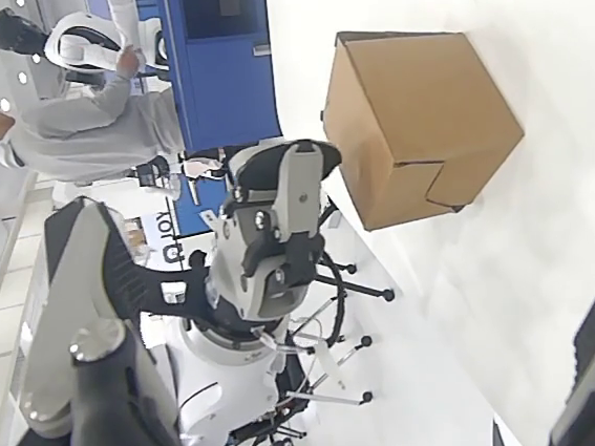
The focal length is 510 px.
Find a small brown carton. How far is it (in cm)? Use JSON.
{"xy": [419, 127], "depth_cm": 26.7}
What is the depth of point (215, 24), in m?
1.386
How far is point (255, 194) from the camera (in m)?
0.310
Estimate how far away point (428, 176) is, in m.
0.276
